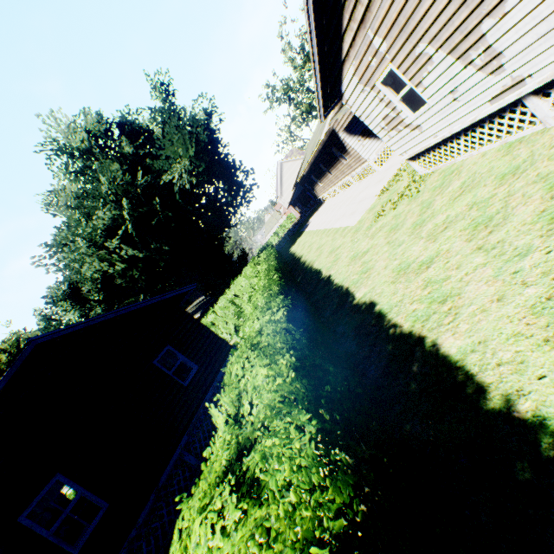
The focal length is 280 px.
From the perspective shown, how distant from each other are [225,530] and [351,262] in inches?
382

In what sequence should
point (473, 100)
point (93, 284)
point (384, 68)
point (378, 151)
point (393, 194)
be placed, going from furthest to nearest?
point (93, 284) > point (378, 151) > point (393, 194) > point (384, 68) > point (473, 100)

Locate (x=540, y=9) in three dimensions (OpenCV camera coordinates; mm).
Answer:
(4263, -4319, 4480)

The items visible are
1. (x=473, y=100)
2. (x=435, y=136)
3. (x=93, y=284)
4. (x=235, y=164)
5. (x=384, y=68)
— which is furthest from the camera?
(x=235, y=164)

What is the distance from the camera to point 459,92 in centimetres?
671

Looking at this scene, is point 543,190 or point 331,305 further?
point 331,305

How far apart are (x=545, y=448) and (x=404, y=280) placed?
174 inches

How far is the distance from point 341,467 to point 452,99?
8.70 metres

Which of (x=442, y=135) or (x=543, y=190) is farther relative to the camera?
(x=442, y=135)

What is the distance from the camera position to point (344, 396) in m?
3.29

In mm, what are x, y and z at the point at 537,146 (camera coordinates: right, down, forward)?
(5476, -2734, 5812)

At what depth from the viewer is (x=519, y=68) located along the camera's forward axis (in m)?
5.39

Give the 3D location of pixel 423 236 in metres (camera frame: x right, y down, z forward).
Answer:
(3.89, -1.07, 7.34)

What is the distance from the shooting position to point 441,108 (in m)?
7.47

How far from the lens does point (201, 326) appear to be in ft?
43.2

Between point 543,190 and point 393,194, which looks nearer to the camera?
point 543,190

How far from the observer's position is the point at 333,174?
84.2 feet

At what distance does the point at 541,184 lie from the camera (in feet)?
16.3

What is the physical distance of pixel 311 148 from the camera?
998 inches

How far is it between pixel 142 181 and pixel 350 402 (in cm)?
3207

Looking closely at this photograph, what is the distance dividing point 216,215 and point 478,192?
2935 centimetres

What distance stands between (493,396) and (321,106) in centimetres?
1084

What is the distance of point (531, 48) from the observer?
16.3 feet
